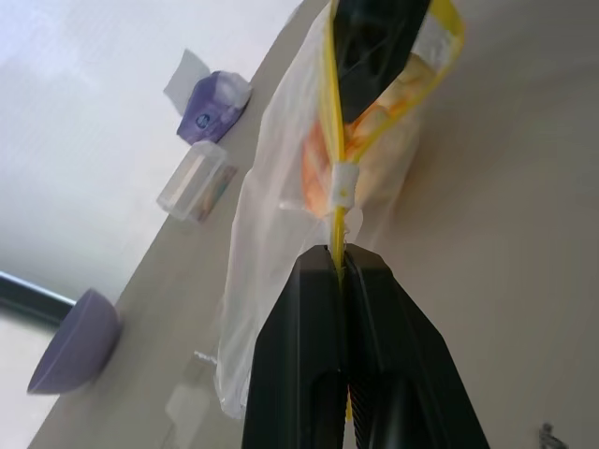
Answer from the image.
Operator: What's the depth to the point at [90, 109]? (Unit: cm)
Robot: 75.1 centimetres
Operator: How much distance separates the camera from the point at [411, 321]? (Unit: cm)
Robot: 6.8 centimetres
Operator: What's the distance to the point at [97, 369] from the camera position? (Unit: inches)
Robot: 18.3 inches
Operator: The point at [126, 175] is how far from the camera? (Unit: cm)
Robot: 82.0 centimetres
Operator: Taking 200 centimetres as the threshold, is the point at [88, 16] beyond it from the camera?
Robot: no
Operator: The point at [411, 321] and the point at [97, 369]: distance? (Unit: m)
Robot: 0.513 metres
